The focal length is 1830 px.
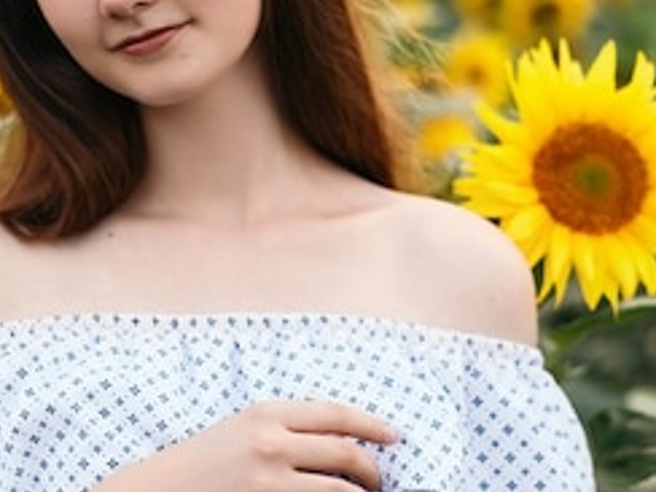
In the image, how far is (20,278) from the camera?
187cm

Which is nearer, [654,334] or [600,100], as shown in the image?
[600,100]

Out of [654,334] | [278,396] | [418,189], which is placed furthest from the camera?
[654,334]

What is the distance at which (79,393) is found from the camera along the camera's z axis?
1764 millimetres

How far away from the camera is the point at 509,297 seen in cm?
191

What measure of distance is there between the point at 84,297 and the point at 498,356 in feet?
1.39

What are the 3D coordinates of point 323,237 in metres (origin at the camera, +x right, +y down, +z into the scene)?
(0.00, -0.01, 1.92)

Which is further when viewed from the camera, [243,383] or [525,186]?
[525,186]

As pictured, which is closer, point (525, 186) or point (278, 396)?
point (278, 396)

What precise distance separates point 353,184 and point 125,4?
0.38m

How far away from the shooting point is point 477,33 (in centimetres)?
507

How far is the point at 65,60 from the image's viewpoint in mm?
2013

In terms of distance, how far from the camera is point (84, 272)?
188 cm

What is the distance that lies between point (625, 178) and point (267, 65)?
1.53 ft

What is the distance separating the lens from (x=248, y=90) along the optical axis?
198 centimetres

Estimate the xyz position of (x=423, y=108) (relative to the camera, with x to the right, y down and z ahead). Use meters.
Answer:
(0.14, -0.21, 2.77)

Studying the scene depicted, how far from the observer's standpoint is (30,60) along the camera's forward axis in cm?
200

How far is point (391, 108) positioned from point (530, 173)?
20 centimetres

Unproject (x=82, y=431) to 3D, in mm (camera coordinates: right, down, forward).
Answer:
(-237, 179, 1757)

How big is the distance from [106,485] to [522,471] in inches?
16.7

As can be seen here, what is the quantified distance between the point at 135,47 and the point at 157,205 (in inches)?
9.3

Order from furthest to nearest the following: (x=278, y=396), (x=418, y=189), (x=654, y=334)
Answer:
1. (x=654, y=334)
2. (x=418, y=189)
3. (x=278, y=396)

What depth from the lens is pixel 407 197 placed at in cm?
198
